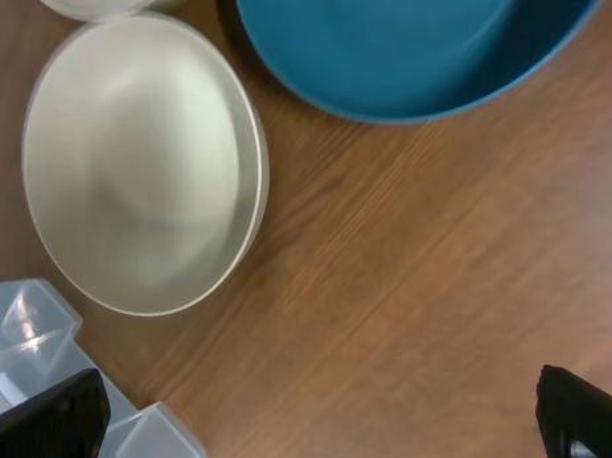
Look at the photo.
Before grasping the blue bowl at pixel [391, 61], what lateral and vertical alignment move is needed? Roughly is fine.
5 cm right, then 6 cm up
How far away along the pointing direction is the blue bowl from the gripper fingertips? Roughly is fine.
Approx. 22 cm
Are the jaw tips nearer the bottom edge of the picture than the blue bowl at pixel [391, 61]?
Yes
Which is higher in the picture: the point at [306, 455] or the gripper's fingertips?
The gripper's fingertips
